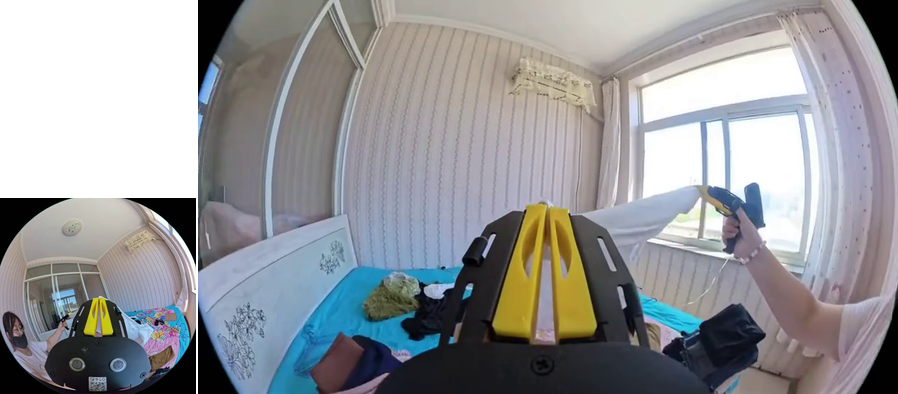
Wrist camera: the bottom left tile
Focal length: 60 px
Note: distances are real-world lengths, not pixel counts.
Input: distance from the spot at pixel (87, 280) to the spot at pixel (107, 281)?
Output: approx 73.5 cm
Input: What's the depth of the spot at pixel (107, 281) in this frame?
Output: The camera is 206.7 cm from the spot at pixel (107, 281).
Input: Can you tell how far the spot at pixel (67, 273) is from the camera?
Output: Approximately 145.5 cm.
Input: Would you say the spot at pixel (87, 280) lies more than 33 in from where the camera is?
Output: yes
